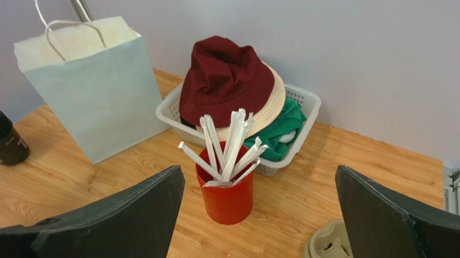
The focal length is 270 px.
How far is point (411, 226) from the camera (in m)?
0.075
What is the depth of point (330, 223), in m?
0.481
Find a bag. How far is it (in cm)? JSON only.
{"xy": [85, 67], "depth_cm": 49.4}
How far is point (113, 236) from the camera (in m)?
0.080
